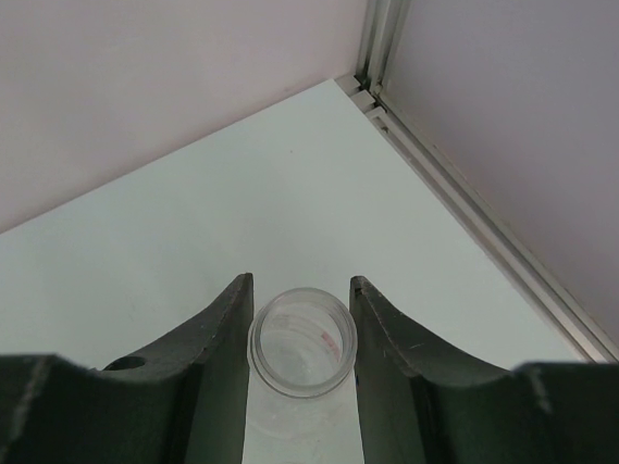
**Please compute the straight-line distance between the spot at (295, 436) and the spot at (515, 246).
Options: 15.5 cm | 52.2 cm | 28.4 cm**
28.4 cm

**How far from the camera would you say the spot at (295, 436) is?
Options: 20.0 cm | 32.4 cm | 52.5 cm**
32.4 cm

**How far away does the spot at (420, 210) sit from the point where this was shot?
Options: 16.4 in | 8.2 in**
16.4 in

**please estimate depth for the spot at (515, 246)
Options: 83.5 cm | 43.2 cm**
43.2 cm

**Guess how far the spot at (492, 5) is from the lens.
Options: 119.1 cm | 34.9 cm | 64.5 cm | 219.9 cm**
34.9 cm

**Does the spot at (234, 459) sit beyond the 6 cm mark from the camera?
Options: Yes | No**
Yes

